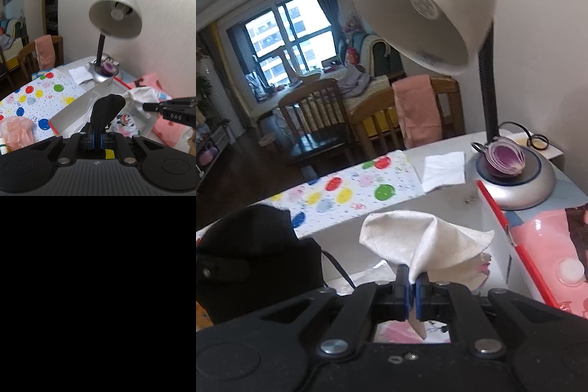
The nearer to the camera, of the black cloth seen at (257, 245) and the white cloth seen at (421, 241), is the white cloth.
Between the point at (558, 44) and the point at (536, 68), the one that comes first in depth is the point at (558, 44).
The 3D distance between the black cloth seen at (257, 245) and the white cloth seen at (421, 241) comes to 11.2 centimetres.
The point at (271, 241) sits 16.5 centimetres from the camera.
Relative to the point at (342, 341), the point at (524, 200) is further back by 33.9 centimetres.
